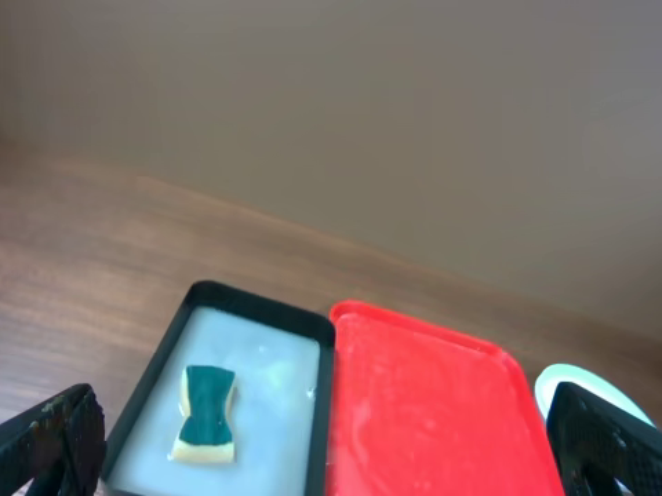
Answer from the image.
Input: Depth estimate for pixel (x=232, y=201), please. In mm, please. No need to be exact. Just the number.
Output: 809
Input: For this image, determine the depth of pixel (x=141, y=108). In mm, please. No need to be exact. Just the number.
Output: 727
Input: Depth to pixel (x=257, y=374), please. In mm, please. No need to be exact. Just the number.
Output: 509
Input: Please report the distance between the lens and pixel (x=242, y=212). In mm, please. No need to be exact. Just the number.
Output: 790
